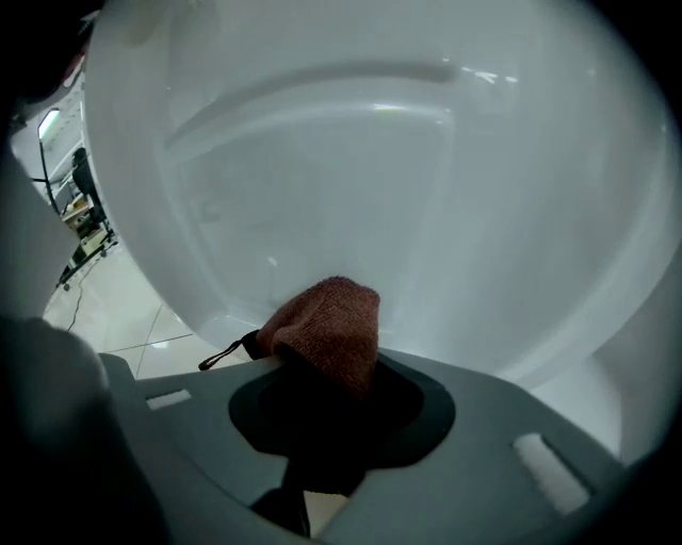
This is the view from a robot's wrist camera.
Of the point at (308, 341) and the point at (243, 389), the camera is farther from the point at (308, 341).
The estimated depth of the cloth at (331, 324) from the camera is 8.2 cm.
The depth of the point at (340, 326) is 8.2 cm.
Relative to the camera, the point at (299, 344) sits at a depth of 7.7 cm.
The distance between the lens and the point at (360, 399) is 7.1 cm.
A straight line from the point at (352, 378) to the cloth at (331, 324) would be 3.0 cm long.
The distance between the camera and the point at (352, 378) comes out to 7.3 cm.
